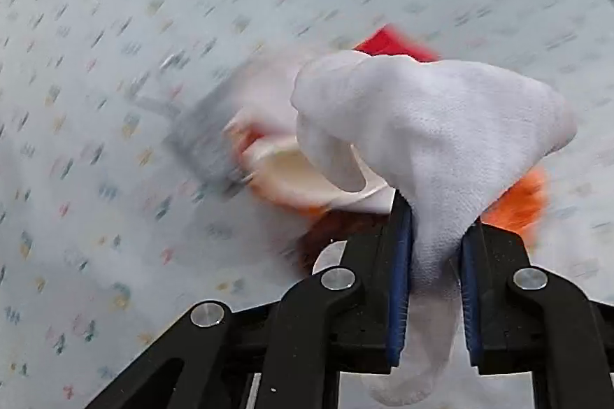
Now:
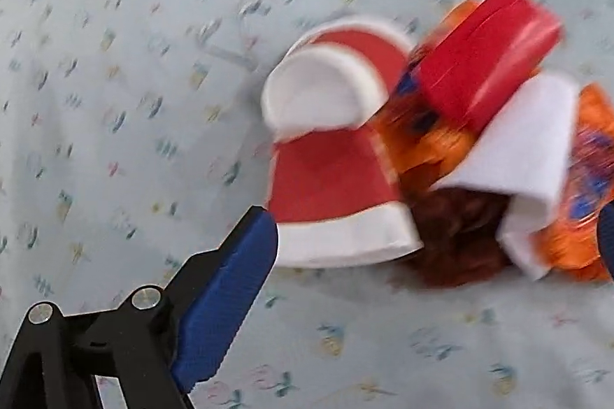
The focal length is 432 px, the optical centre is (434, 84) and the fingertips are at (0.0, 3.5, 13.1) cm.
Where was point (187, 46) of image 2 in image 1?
[120, 99]
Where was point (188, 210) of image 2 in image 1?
[129, 242]
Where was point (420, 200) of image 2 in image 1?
[320, 222]
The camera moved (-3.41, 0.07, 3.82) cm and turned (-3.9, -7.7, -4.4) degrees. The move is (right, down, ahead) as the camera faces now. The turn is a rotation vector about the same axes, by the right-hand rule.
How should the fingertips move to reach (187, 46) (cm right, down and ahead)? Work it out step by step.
Match in image 1: (120, 99)
Lens distortion: too large to triangulate
Estimated depth ≈ 27.7 cm
Right of the camera ≈ -17.9 cm
Down from the camera ≈ -2.8 cm
From the fingertips = (right, down, depth) - fingertips = (-17.9, -2.8, 27.7) - (0.0, 3.5, 13.1) = (-17.9, -6.3, 14.6) cm
Between the fingers? no
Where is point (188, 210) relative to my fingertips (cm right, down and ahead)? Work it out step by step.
Match in image 1: (129, 242)
Lens distortion: too large to triangulate
Estimated depth ≈ 21.8 cm
Right of the camera ≈ -14.5 cm
Down from the camera ≈ 7.4 cm
From the fingertips = (right, down, depth) - fingertips = (-14.5, 7.4, 21.8) - (0.0, 3.5, 13.1) = (-14.5, 3.9, 8.7) cm
Between the fingers? no
